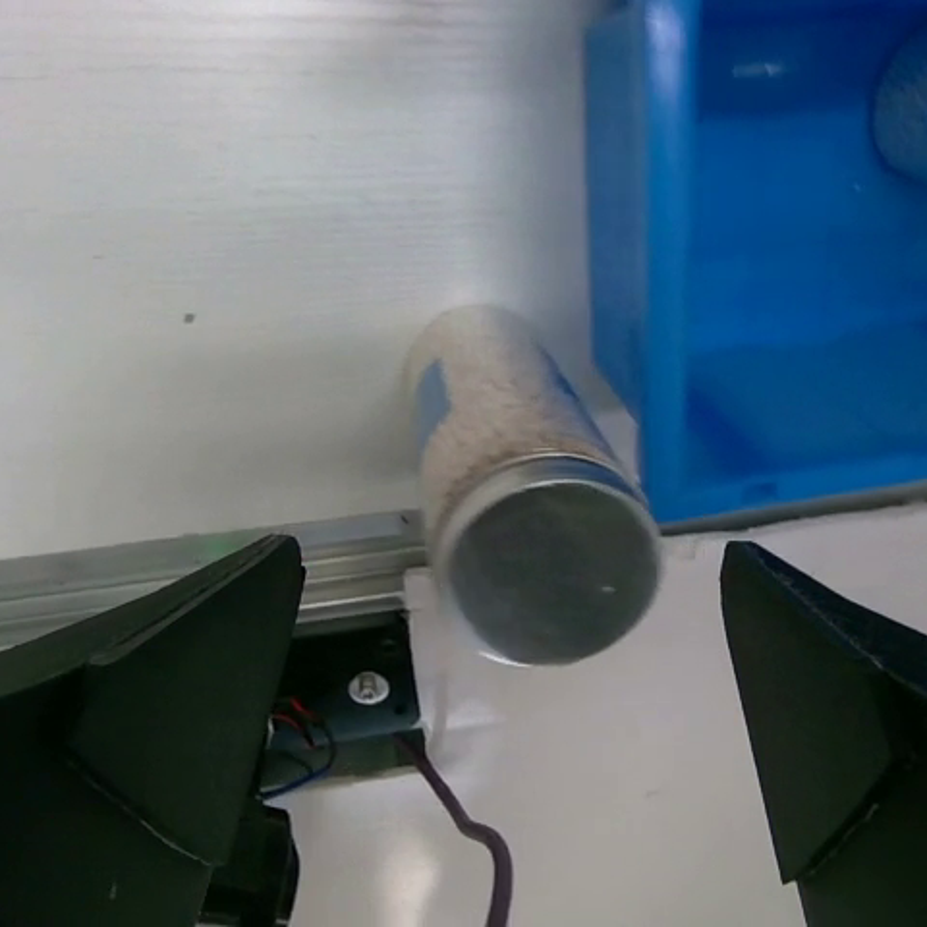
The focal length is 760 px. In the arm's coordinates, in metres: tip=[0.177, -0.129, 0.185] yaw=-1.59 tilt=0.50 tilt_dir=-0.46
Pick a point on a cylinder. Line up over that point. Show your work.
Cylinder: at (537, 522)
Going straight down, the gripper lands at: (471, 457)
Error right in the picture ≈ 0.012 m
Error up in the picture ≈ -0.009 m
Picture right, in the arm's axes = (cos(yaw), sin(yaw)) = (cos(-1.59), sin(-1.59)) = (-0.019, -1.000)
Picture up, in the arm's axes = (-sin(yaw), cos(yaw)) = (1.000, -0.019)
Move = error right × picture right + error up × picture up = 0.012 × (-0.019, -1.000) + (-0.009) × (1.000, -0.019) = (-0.009, -0.012) m
Target = tip + move = (0.177, -0.129) + (-0.009, -0.012) = (0.168, -0.141) m
Distance to move = √((-0.009)² + (-0.012)²) = 0.015 m
Lined up to begin with (within 0.02 m)? 0.015 < 0.02, so yes
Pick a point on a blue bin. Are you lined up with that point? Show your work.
Blue bin: at (821, 323)
Going straight down, the gripper lands at: (471, 457)
Error right in the picture ≈ 0.172 m
Error up in the picture ≈ -0.005 m (measured in the arm's xy plane; from this camera angle, the point appears above the landing spot)
Picture right, in the arm's axes = (cos(yaw), sin(yaw)) = (cos(-1.59), sin(-1.59)) = (-0.019, -1.000)
Picture up, in the arm's axes = (-sin(yaw), cos(yaw)) = (1.000, -0.019)
Move = error right × picture right + error up × picture up = 0.172 × (-0.019, -1.000) + (-0.005) × (1.000, -0.019) = (-0.008, -0.172) m
Target = tip + move = (0.177, -0.129) + (-0.008, -0.172) = (0.169, -0.301) m
Distance to move = √((-0.008)² + (-0.172)²) = 0.172 m
Lined up (within 0.02 m)? 0.172 ≥ 0.02, so no
